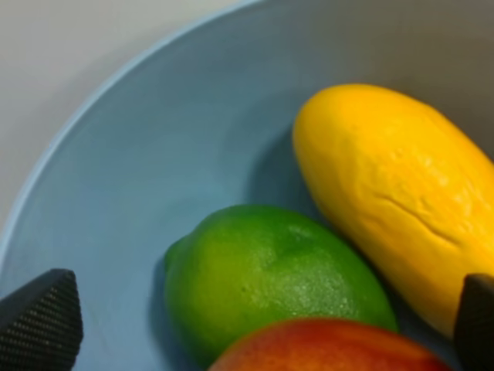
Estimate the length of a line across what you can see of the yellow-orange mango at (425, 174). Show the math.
True span: about 5.4 cm
Opposite edges: (355, 242), (466, 136)
Span in the image = sqrt((466 - 355)^2 + (242 - 136)^2) = 153 px
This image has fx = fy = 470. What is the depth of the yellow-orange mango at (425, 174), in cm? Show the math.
Depth = focal length * true span / span in the image = 470 * 5.4 / 153 = 16.6 cm
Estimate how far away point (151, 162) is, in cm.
18.2
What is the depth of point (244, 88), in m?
0.191
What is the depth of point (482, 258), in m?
0.148
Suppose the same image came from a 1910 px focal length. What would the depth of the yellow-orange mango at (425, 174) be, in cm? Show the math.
Depth = focal length * true span / span in the image = 1910 * 5.4 / 153 = 67.4 cm
